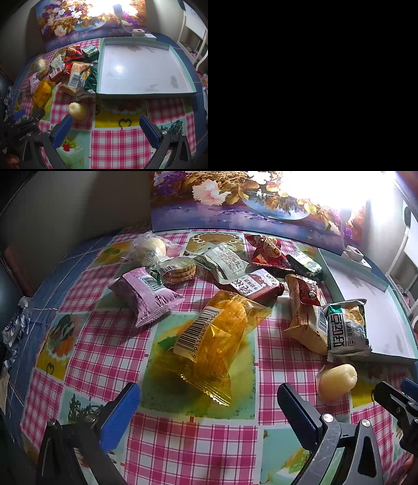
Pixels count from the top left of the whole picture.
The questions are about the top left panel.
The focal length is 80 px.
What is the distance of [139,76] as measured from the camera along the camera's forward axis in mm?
194

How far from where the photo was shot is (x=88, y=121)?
161 mm

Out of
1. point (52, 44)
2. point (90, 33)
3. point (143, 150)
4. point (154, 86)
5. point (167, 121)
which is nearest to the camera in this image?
point (143, 150)

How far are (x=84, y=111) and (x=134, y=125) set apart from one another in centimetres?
10.6

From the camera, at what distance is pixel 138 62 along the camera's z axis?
0.216 m

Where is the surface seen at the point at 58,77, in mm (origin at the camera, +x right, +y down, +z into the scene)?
(-145, -44, 215)

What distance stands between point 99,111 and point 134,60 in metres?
0.180

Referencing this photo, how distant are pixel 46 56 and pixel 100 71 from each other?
38.5 cm

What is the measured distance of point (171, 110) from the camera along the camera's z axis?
0.467 ft

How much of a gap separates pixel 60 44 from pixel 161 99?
52.3 cm

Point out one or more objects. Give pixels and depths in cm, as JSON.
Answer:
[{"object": "shallow teal-rimmed tray", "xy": [143, 95], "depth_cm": 14.8}, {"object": "pale jelly cup", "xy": [78, 112], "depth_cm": 14.2}]

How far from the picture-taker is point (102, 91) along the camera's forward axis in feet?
0.619

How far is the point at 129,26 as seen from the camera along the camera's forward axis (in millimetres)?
269

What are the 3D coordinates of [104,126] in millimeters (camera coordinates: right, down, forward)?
(-2, 73, 152)

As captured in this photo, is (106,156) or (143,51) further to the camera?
(143,51)

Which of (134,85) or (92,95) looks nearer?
(92,95)

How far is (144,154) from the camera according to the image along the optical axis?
109 millimetres

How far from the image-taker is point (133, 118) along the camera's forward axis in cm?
15.2
